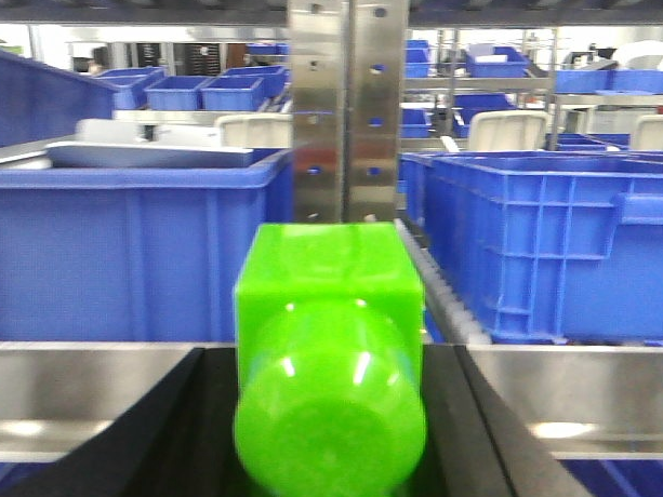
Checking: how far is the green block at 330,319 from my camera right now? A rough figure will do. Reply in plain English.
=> The green block at 330,319 is at a depth of 8 centimeters.
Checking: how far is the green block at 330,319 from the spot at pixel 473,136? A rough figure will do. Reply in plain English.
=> distance from the green block at 330,319 to the spot at pixel 473,136 is roughly 280 centimeters
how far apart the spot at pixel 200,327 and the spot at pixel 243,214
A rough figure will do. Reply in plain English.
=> The Euclidean distance from the spot at pixel 200,327 to the spot at pixel 243,214 measures 11 centimeters.
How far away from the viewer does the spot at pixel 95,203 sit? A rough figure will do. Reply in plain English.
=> The distance between the lens and the spot at pixel 95,203 is 43 centimeters.
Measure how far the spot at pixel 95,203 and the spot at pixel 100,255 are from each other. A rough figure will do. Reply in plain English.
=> The vector from the spot at pixel 95,203 to the spot at pixel 100,255 has a length of 5 centimeters.
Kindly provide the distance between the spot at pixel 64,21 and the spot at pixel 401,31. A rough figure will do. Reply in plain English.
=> The 3D distance between the spot at pixel 64,21 and the spot at pixel 401,31 comes to 88 centimeters.
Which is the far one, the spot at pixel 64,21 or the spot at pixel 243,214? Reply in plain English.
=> Between the spot at pixel 243,214 and the spot at pixel 64,21, the one that lies farther from the camera is the spot at pixel 64,21.
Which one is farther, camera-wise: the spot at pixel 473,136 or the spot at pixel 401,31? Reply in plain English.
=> Measured from the camera, the farther of the spot at pixel 473,136 and the spot at pixel 401,31 is the spot at pixel 473,136.
